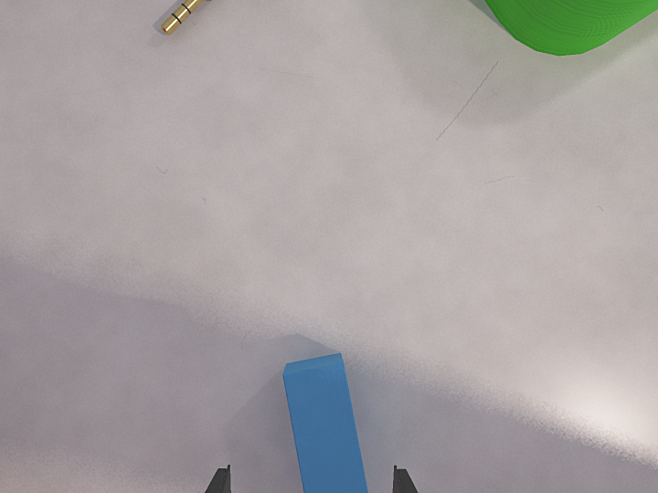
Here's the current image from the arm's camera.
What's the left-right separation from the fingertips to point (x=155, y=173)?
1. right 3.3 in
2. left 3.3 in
2
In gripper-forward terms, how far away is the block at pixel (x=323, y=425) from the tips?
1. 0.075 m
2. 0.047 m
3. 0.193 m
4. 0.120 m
1
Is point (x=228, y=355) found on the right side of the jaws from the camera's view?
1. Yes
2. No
2
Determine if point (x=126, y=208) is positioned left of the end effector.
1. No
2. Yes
2
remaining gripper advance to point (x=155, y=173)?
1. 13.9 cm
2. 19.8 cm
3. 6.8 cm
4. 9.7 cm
1
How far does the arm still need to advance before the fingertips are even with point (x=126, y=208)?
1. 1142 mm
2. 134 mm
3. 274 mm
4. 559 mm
2
